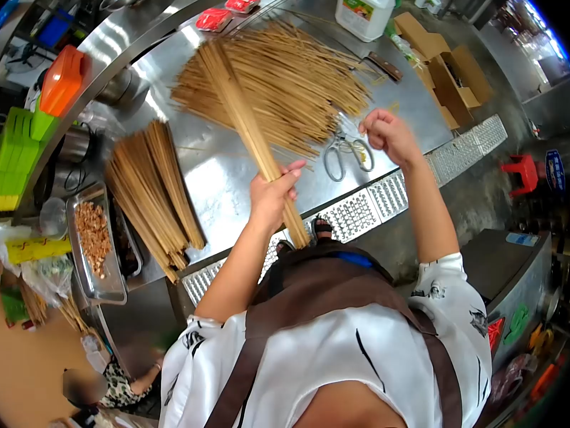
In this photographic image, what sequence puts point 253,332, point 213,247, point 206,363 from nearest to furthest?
point 206,363 → point 253,332 → point 213,247

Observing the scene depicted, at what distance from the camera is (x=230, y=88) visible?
0.294 m

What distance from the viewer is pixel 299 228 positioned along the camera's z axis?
379 mm

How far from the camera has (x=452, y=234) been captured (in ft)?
1.024

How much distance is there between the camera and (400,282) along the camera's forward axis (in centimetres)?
130.7

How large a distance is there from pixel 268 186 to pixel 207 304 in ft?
0.722

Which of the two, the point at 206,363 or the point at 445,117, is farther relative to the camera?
the point at 445,117

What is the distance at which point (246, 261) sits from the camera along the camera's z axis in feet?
1.115

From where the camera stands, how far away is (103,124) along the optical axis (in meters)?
0.591

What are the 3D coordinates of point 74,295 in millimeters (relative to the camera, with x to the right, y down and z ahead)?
(-953, 376, 602)

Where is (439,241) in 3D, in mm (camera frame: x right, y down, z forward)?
(277, 48, 321)

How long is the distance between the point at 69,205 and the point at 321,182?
874mm

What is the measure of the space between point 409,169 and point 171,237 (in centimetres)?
55.9

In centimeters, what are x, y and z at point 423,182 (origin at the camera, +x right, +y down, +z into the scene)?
(24.3, -5.4, 32.8)

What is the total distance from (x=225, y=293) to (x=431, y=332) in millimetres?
304

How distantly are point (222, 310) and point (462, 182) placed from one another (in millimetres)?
1936

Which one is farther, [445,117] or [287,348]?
[445,117]

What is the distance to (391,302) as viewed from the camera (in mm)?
200

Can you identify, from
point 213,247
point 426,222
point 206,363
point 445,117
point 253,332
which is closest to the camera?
point 206,363

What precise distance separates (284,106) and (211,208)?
316mm

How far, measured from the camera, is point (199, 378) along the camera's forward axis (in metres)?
0.166

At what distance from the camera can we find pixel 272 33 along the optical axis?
50.2 centimetres
